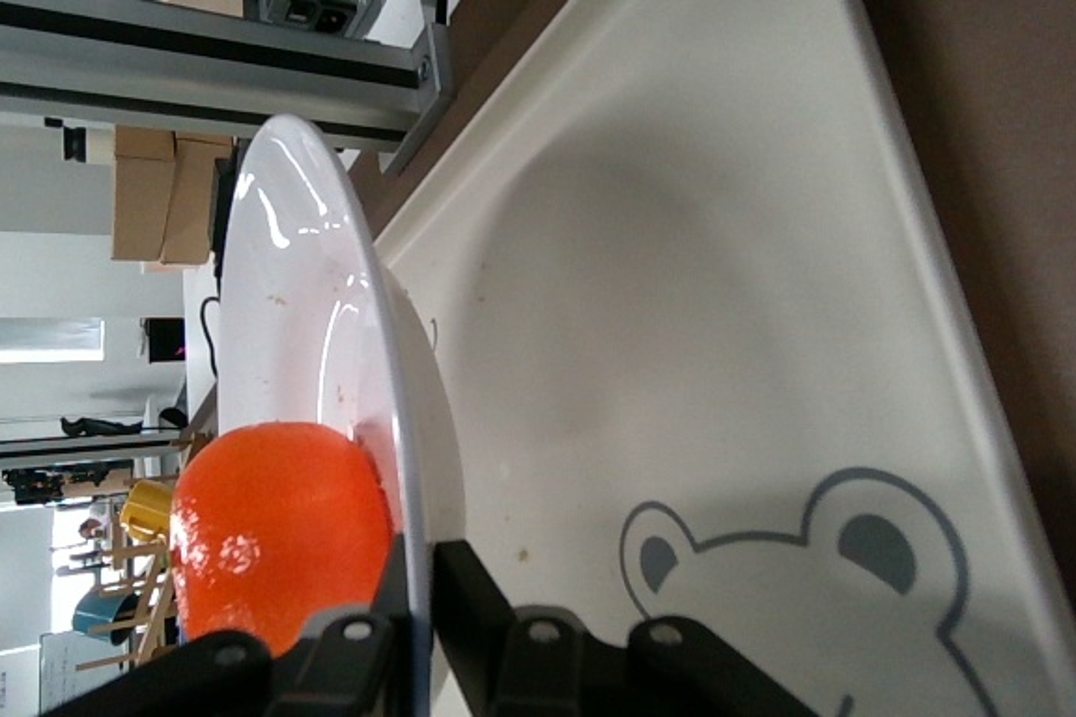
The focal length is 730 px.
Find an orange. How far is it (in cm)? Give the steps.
Location: (283, 527)
Edges: (173, 549), (389, 526)
Span in the image = √((389 - 173)² + (549 - 526)²) = 217 px
True span ≈ 5.8 cm
Distance = focal length · true span / span in the image = 730 · 5.8 / 217 = 19.5 cm
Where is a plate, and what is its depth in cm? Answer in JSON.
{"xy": [324, 342], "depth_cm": 26.1}
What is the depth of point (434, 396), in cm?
16.7
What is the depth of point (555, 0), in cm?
26.1
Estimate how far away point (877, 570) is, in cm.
14.9
